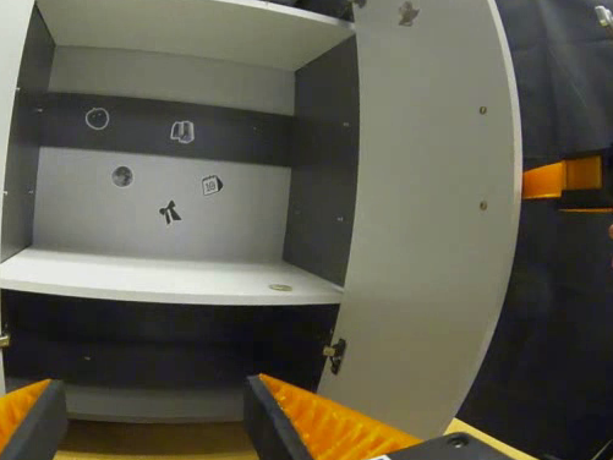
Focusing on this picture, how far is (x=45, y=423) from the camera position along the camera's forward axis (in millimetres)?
97

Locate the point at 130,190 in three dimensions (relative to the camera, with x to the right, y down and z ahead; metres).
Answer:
(-0.320, -0.083, 0.659)

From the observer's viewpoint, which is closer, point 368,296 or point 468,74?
point 468,74

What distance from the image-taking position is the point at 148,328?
670 mm

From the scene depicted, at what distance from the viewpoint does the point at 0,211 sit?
0.340m

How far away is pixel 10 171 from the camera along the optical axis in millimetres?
407

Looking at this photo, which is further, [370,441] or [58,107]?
[58,107]

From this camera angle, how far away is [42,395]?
10.7 cm

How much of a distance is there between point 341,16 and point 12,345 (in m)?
0.847

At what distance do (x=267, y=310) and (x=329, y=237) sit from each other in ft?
0.791

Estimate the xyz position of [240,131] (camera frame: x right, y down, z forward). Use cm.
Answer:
(-12.4, -22.0, 74.4)

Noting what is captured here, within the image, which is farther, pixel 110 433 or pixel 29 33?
pixel 110 433

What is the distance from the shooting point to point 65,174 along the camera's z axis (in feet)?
1.962

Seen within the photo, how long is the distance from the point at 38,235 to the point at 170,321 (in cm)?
31.3

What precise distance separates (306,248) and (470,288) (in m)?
0.399

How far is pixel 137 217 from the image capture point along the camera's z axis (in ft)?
2.202

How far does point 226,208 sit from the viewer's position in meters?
0.750

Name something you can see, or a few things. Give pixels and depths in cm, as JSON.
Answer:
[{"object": "cabinet", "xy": [167, 274], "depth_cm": 55.4}]
